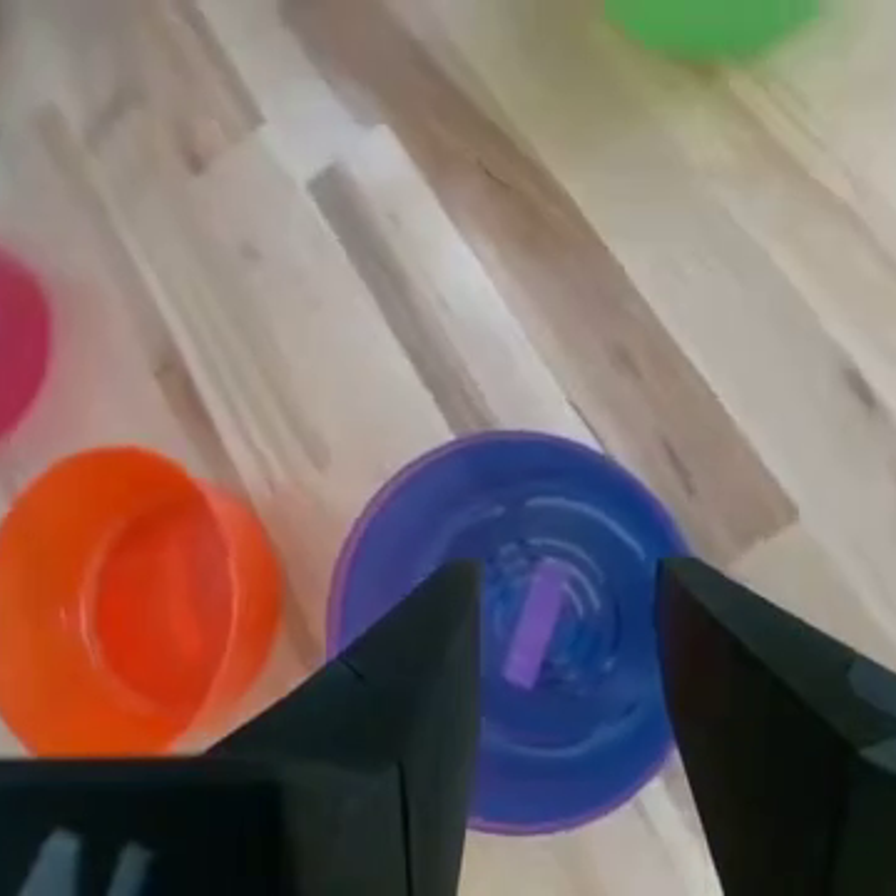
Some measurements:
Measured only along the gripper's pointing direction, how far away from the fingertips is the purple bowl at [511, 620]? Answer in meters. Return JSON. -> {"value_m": 0.152}
